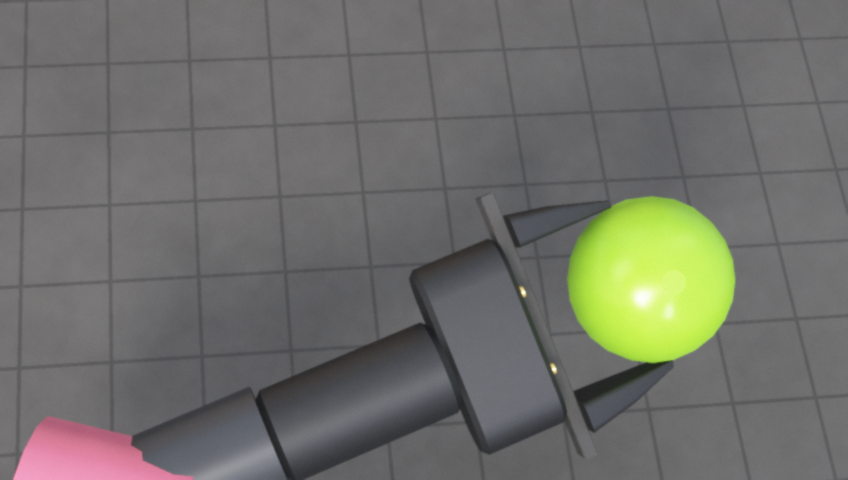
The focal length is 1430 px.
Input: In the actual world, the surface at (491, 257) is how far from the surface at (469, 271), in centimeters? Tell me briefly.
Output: Just about 1.1 cm.
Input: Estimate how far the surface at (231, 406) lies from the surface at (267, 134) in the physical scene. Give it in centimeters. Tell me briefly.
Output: Estimated: 24.3 cm.
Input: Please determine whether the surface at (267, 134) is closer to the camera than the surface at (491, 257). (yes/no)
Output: no
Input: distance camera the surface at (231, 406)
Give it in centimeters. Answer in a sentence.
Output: It's 56.6 cm away.
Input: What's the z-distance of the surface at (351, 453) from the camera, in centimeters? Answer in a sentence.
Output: It's roughly 57.2 cm from the lens.
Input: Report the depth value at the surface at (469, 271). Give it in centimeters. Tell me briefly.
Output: Maybe 57.6 cm.
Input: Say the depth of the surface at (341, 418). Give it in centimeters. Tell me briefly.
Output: Depth: 56.3 cm.
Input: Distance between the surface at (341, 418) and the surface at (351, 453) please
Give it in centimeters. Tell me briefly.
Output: Around 1.8 cm, point to point.
